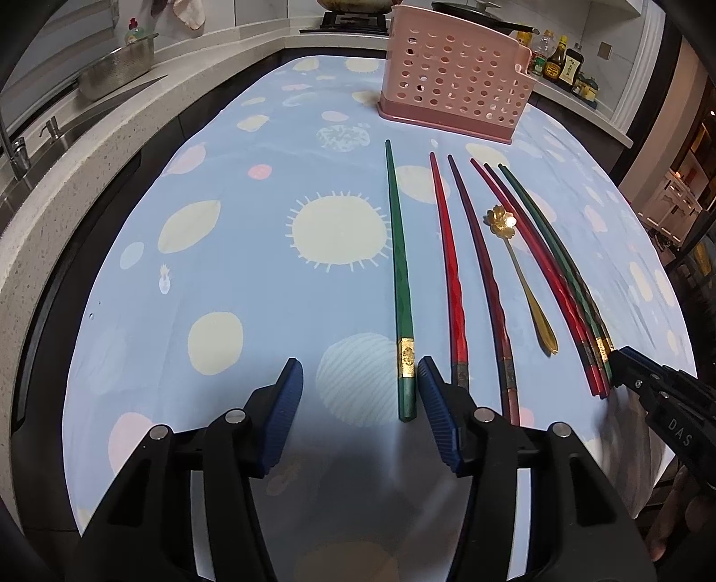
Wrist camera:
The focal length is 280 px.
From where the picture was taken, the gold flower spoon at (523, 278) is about 16.5 centimetres away.
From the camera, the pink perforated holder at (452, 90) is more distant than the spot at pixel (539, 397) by 11.2 centimetres.
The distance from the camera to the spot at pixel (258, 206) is 17.5 centimetres.
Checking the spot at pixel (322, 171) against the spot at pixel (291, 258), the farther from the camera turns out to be the spot at pixel (322, 171).
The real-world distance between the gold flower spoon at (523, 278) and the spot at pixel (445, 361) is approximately 8.9 centimetres.
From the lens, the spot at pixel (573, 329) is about 14.4 centimetres away.
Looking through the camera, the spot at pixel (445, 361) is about 13.1 centimetres away.
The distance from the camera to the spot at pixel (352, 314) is 14.1 centimetres.
